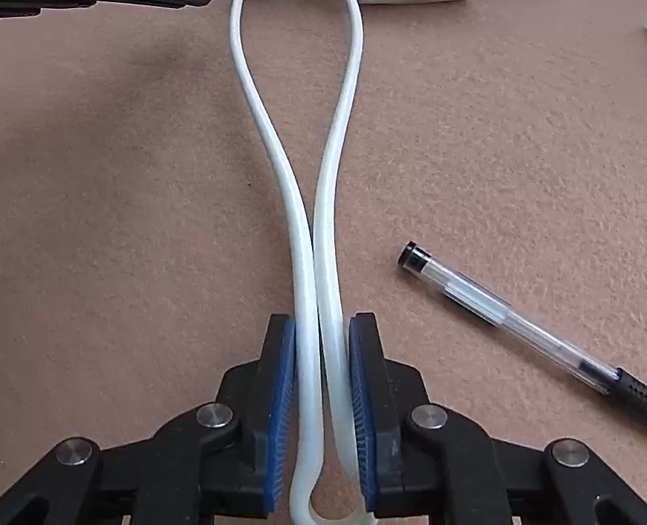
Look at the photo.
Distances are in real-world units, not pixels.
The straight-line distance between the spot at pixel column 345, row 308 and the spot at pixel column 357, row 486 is 2.2 in.
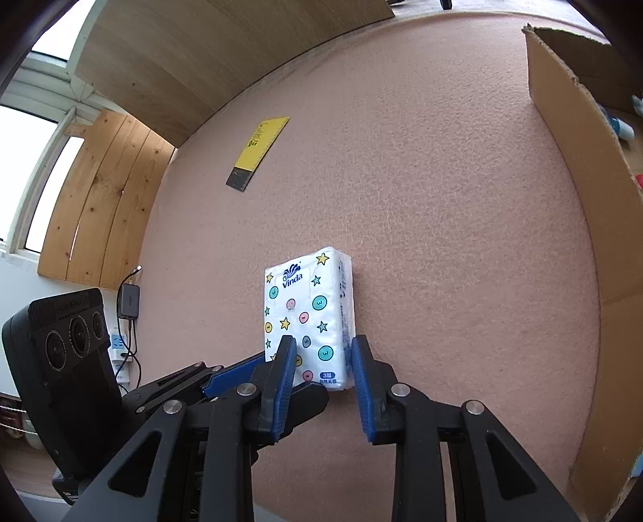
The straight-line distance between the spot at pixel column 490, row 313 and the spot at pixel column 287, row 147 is 8.6 in.
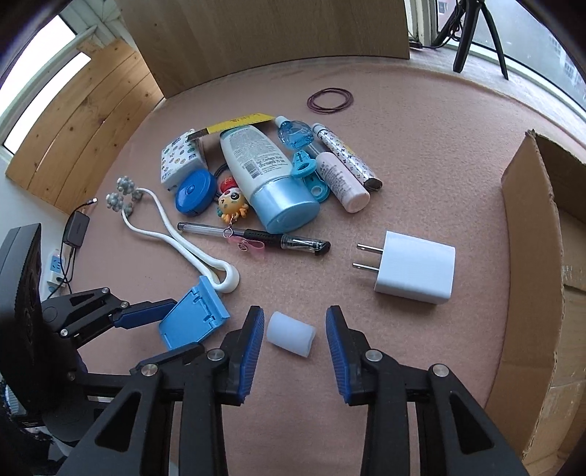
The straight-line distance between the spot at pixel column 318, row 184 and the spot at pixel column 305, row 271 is 2.7 in.
